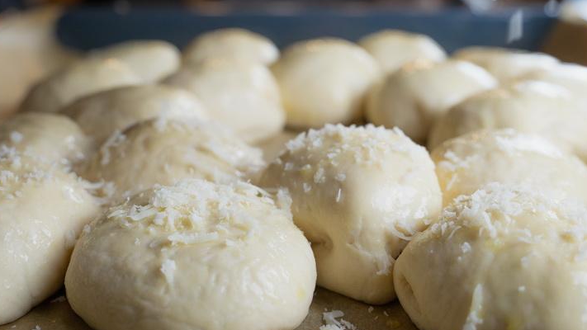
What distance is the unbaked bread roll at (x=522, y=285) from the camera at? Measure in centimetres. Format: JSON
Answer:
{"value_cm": 27.8}
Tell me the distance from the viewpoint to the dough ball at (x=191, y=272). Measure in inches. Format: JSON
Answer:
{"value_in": 11.3}
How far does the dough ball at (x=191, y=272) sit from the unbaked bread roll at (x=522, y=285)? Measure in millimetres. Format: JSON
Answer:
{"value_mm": 90}
